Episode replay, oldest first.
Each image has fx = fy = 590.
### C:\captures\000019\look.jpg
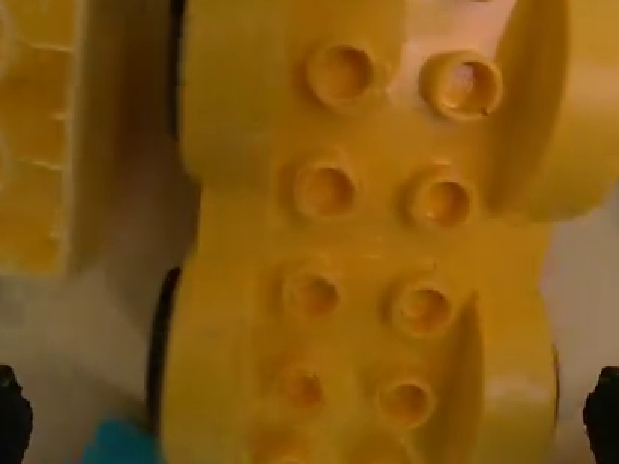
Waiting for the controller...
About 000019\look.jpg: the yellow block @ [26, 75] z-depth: 7.6 cm.
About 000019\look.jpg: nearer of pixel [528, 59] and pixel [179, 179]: Pixel [528, 59].
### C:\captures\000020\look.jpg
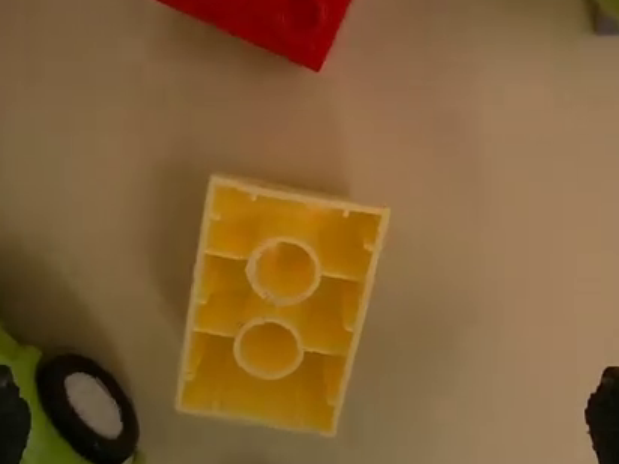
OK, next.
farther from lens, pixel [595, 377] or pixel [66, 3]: Pixel [595, 377].
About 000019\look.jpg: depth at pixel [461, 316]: 9.0 cm.
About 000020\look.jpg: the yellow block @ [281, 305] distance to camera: 11.2 cm.
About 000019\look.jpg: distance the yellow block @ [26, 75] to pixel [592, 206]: 7.7 cm.
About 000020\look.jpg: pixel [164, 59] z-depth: 11.7 cm.
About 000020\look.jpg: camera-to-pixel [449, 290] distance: 13.6 cm.
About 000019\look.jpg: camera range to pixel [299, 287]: 8.8 cm.
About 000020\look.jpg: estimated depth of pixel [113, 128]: 12.2 cm.
